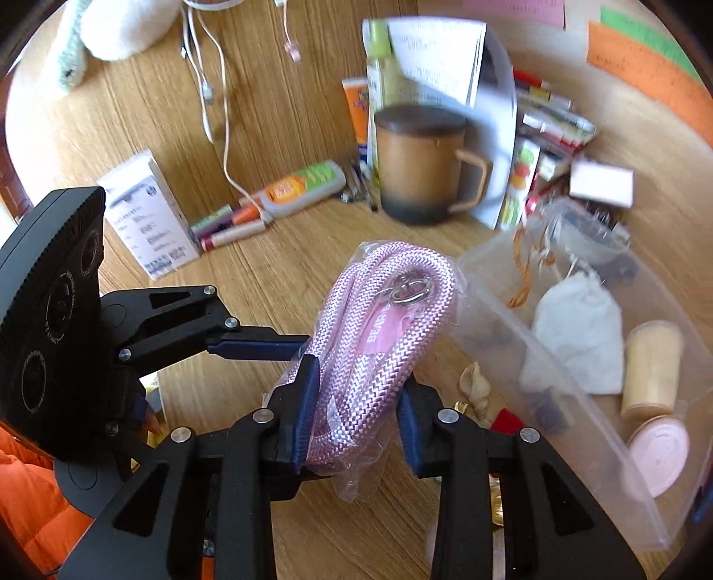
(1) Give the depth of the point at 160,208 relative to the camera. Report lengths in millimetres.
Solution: about 229 mm
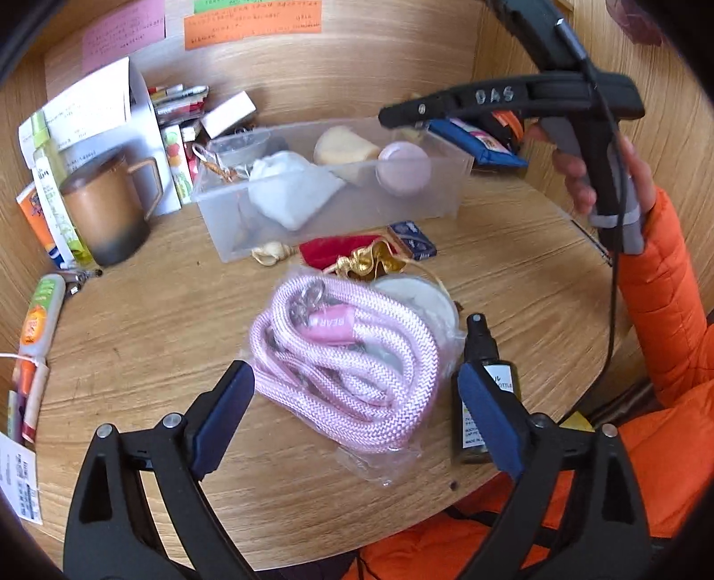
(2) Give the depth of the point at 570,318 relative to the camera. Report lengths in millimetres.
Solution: about 201 mm
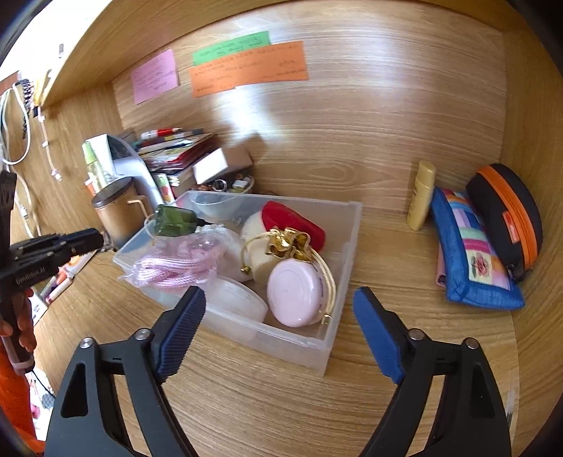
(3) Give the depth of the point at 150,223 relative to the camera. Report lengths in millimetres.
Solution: about 256 mm
